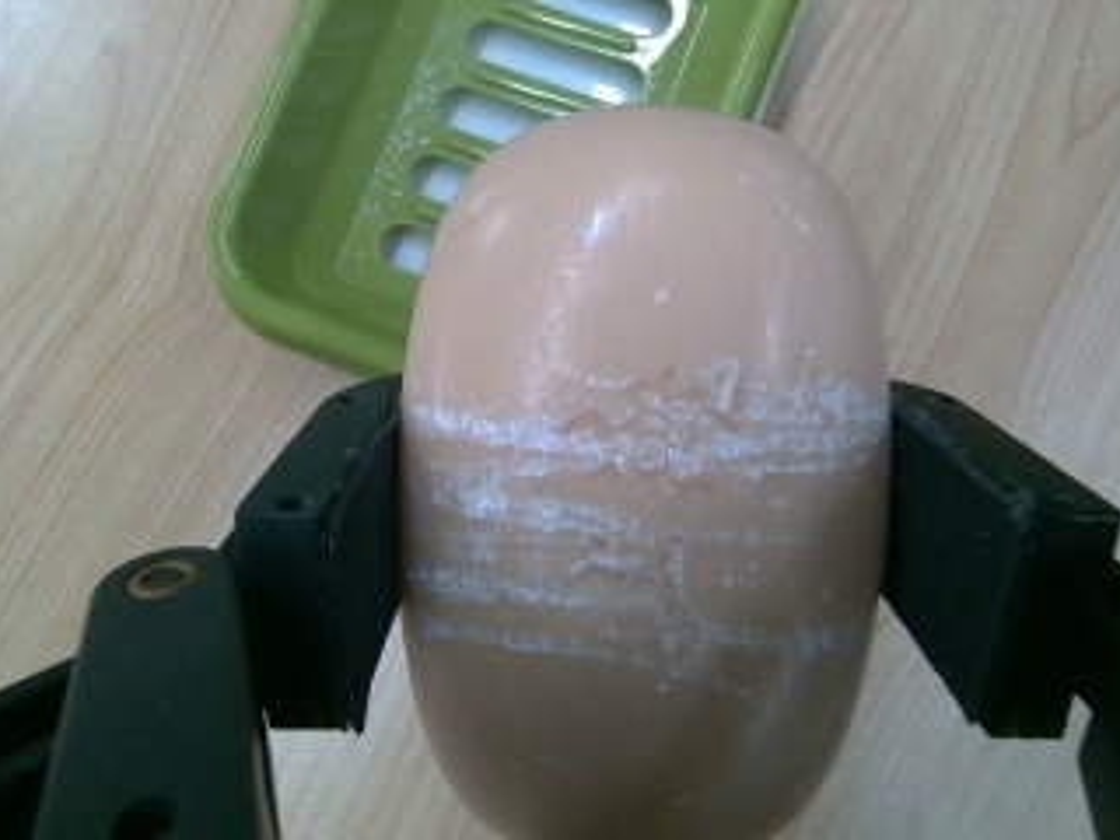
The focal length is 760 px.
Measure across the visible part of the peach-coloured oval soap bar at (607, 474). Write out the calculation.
Physical span: about 5.1 cm
Edge pixels: (404, 474), (887, 474)
Apparent span = 887 - 404 = 483 px
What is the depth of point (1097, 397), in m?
0.17
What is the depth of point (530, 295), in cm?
7.6
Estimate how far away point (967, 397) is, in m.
0.17
